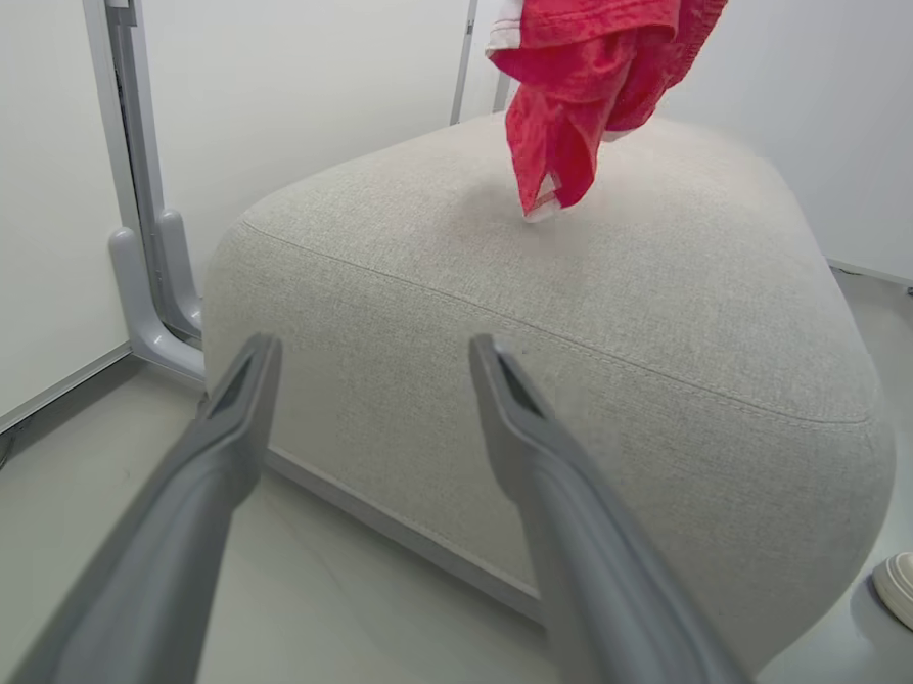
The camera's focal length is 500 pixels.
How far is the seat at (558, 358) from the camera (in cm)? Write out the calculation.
True size ≈ 52.9 cm
Edges: (205, 271), (894, 441)
Size in the image = √((894 − 205)² + (441 − 271)²) = 710 px
Distance = focal length × true size ÷ size in the image = 500 × 52.9 ÷ 710 = 37.3 cm
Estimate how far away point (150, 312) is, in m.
0.694
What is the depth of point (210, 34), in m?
0.644
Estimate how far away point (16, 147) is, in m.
0.483
